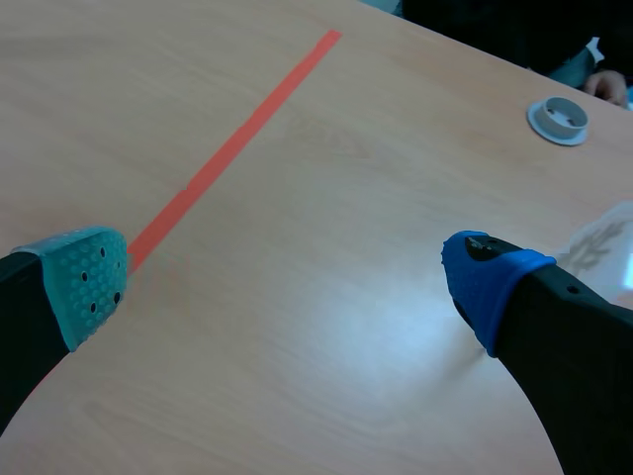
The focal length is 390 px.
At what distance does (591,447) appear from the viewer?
0.070 m

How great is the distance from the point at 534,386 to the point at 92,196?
0.394 metres

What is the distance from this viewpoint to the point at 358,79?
50.4 cm

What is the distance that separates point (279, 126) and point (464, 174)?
0.719 ft

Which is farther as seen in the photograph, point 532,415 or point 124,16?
point 124,16

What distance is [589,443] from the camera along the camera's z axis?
70mm

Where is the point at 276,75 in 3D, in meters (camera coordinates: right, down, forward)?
(-0.059, -0.203, 0.489)

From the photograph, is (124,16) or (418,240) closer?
(418,240)

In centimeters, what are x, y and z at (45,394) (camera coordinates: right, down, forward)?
(-20.3, 11.6, 27.9)

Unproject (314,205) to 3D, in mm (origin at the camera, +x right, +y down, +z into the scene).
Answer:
(-9, -31, 395)

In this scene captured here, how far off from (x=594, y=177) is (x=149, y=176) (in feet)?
1.683

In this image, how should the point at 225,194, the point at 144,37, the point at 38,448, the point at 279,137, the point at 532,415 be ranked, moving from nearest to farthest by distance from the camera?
the point at 38,448 < the point at 532,415 < the point at 225,194 < the point at 279,137 < the point at 144,37

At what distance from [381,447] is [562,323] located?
0.844 ft

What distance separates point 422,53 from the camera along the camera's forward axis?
21.63 inches

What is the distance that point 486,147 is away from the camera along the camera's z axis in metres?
0.469

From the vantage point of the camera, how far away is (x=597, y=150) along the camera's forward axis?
0.492m

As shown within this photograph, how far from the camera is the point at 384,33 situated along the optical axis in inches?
22.21

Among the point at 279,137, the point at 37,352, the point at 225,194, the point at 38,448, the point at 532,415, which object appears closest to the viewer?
the point at 37,352

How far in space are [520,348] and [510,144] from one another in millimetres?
453

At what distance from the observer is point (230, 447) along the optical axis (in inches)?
10.94

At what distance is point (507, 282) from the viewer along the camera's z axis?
9.2 cm

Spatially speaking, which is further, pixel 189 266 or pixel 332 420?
pixel 189 266

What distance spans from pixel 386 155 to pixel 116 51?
0.357 meters
